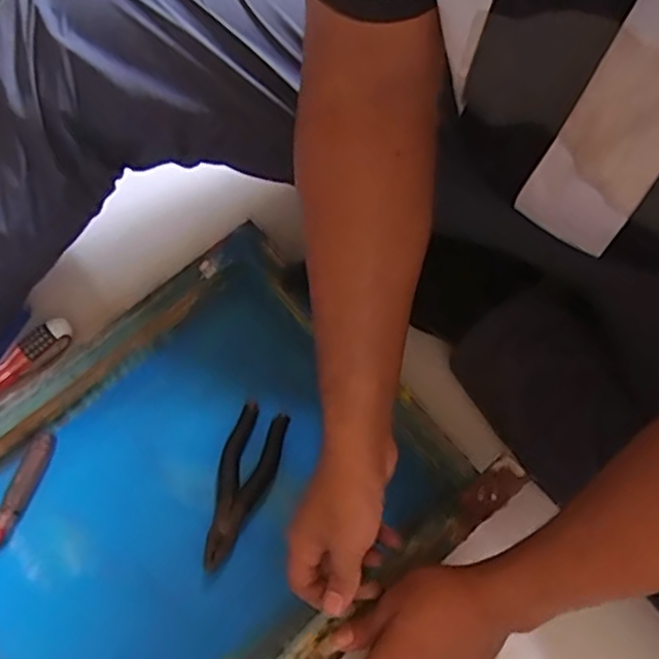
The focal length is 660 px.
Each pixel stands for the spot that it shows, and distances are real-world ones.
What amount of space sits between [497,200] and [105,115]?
0.31m

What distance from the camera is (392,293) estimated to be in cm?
45.1

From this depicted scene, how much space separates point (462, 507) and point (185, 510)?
0.798 feet

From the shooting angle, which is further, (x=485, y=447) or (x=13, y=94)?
(x=485, y=447)

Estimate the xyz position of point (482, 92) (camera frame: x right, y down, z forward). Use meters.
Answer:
(0.088, -0.137, 0.381)

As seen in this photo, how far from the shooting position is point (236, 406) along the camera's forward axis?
1.999 feet

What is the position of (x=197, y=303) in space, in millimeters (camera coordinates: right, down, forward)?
(-127, -25, 632)

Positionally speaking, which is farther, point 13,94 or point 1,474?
point 1,474

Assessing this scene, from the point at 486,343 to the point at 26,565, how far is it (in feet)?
1.46

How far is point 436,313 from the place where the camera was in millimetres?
604

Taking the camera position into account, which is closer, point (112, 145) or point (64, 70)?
point (64, 70)

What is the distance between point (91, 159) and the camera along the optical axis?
21.01 inches

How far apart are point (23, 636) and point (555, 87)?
0.58 metres

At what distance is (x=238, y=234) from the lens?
0.63 meters

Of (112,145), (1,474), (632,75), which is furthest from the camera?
(1,474)

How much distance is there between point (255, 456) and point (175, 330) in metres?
0.14

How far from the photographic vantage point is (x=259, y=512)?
58.5 centimetres

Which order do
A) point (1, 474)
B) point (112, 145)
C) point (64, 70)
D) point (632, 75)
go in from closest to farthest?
point (632, 75) < point (64, 70) < point (112, 145) < point (1, 474)

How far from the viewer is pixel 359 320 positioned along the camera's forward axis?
0.45 metres

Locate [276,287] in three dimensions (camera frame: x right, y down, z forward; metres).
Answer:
(-0.050, -0.040, 0.627)

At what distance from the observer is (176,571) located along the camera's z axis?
0.57 m

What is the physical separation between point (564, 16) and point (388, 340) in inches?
8.91

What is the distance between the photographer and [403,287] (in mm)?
457
